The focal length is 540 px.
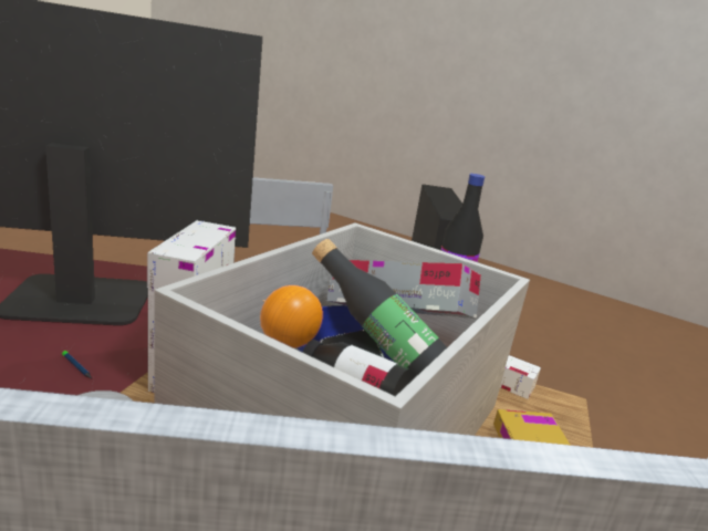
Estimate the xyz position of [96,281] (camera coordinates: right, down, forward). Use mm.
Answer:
(-488, 31, 1042)

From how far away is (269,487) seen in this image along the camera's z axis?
237mm

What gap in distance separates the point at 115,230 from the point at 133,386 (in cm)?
30.0

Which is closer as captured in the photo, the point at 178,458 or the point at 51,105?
the point at 178,458

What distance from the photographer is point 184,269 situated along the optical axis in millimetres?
694

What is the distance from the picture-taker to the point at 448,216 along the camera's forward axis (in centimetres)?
198.8

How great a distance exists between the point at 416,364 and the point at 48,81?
2.306ft

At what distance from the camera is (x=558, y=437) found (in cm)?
74.8

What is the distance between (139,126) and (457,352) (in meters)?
0.642

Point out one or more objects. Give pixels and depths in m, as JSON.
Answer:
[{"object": "box", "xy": [424, 285], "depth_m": 0.714}, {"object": "monitor", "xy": [74, 135], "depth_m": 0.875}, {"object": "bottle", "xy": [382, 312], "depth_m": 0.651}]

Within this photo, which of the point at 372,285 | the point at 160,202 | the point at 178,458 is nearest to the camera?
the point at 178,458

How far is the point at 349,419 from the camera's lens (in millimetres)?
477

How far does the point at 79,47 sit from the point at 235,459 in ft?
2.661

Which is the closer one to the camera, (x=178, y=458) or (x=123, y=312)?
(x=178, y=458)

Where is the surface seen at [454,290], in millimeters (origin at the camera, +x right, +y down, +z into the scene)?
(129, 32, 690)

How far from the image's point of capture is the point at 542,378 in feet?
8.807

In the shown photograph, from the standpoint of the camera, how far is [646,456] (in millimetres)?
255

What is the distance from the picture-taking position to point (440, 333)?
85.5 centimetres
